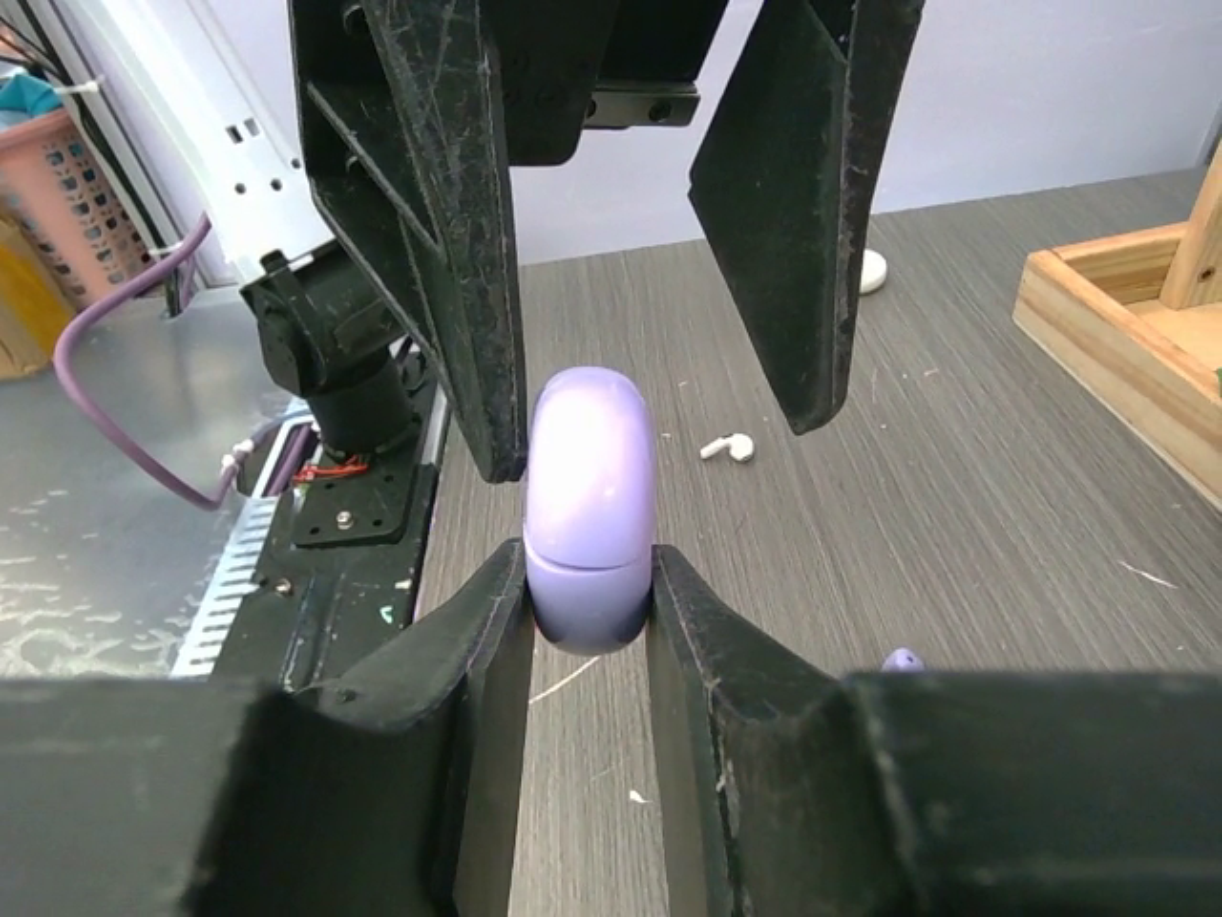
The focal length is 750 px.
Prompt: I want to know how far the lavender charging case at pixel <592, 514> is from the camera.
Response: 11.1 cm.

Prompt: How wide is the lavender charging case at pixel <592, 514> where the fingers would close on it?
Response: 2.0 cm.

Prompt: Estimate the actual length of the lavender charging case at pixel <592, 514>.
Response: 4.6 cm.

